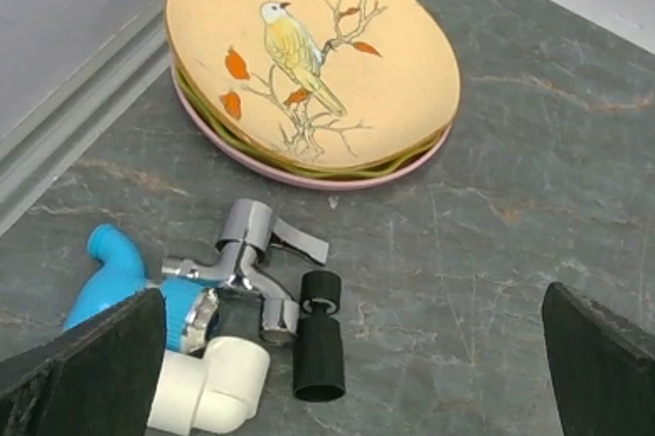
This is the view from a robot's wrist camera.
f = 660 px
[request] How far forward must the end effector still travel before its fingertips draw level with the chrome valve @ (243, 258) (m)? Reply in plain English.
[reply] Measured along the approach axis, the fingertips are short of the chrome valve @ (243, 258) by 0.138 m.
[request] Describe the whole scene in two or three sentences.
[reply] At the top, a few plates are stacked, and the uppermost is pale yellow with a bird, branches and orange leaves painted on it. Below to the left are a chrome faucet, a bright blue plastic faucet, a white elbow-shaped pipe fitting and a black cylindrical part. Two dark gripper fingers reach in from the lower left and lower right.
[request] Horizontal alignment with the bright blue plastic faucet @ (113, 287) requires moving which way, left or right? Reply in plain English.
[reply] From the hand's current position, the bright blue plastic faucet @ (113, 287) is to the left.
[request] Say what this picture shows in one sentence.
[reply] A stack of plates, the top one painted with a bird on a branch, sits near a group of faucets and plumbing parts, with dark gripper fingers at the edges of the view.
[request] Which way should I jog the tool to line it up with the yellow bird-painted plate @ (310, 61), left or right? Reply in plain English.
[reply] To bring the tool in line with the yellow bird-painted plate @ (310, 61), nudge it left.
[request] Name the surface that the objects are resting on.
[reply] A grey, marble-patterned surface
